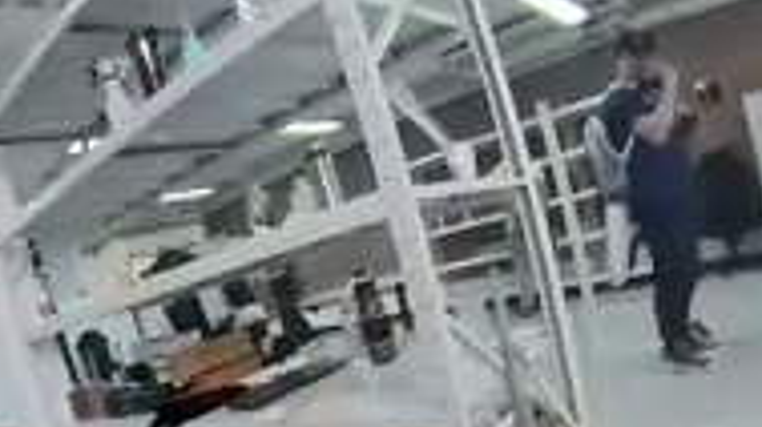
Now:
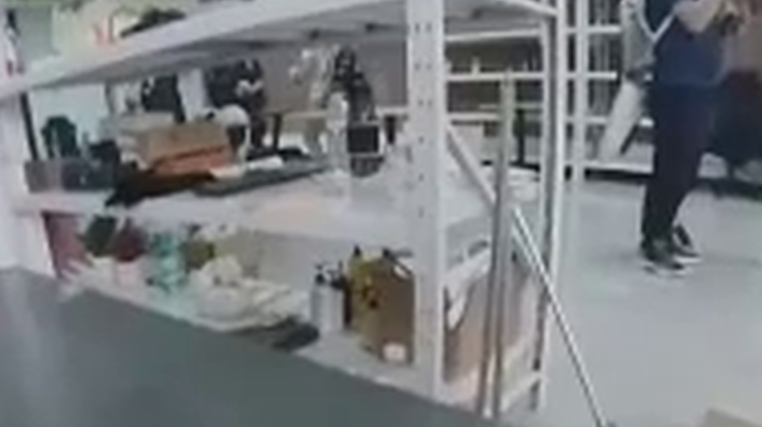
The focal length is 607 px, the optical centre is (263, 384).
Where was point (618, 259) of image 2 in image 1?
[648, 367]
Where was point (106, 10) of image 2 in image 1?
[123, 254]
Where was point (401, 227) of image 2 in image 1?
[425, 418]
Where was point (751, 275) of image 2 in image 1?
out of view
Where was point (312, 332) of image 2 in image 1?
out of view
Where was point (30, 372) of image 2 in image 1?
out of view
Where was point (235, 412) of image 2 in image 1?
out of view
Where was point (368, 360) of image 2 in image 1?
out of view
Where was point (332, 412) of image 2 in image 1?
out of view
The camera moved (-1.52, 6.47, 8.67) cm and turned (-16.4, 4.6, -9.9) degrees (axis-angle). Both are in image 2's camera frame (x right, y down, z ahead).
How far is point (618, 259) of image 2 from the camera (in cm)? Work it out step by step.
Match in image 1: (648, 367)
Lens distortion: too large to triangulate
Depth ≈ 312.9 cm
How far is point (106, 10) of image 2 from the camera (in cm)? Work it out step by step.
Match in image 1: (123, 254)
Lens distortion: too large to triangulate
Depth ≈ 158.1 cm
